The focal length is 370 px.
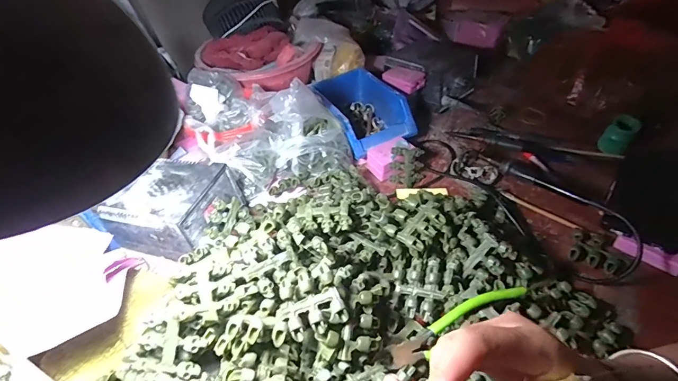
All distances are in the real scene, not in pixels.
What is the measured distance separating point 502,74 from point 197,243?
754 millimetres

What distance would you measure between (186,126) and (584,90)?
2.193 feet

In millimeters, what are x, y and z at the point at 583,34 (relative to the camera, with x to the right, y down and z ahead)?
(468, -299, 698)

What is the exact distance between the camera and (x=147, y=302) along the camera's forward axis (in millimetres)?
402

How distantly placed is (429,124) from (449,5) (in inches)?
16.31

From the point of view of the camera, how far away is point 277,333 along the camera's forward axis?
1.047 feet

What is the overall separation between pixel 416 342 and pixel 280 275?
0.147 meters

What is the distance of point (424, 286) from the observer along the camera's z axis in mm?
399

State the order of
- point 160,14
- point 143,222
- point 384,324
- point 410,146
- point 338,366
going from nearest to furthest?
point 338,366
point 384,324
point 143,222
point 410,146
point 160,14

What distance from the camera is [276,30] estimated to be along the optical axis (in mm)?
713

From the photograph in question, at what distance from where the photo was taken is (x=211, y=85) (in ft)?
2.041

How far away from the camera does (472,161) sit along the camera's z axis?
0.584 metres

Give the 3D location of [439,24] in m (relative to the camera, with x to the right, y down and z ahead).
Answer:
(0.257, -0.423, 0.931)

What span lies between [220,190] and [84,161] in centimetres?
33.2

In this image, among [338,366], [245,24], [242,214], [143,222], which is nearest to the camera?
[338,366]

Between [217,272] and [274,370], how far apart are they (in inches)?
4.13

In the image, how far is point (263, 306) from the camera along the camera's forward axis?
35.1cm

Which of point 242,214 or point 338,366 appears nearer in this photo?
point 338,366

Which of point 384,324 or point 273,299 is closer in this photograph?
point 273,299

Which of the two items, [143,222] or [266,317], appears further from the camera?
[143,222]

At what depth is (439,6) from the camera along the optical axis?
3.050 feet

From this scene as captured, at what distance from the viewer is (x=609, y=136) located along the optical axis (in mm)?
570

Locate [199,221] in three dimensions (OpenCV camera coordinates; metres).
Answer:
(-0.176, 0.039, 0.460)
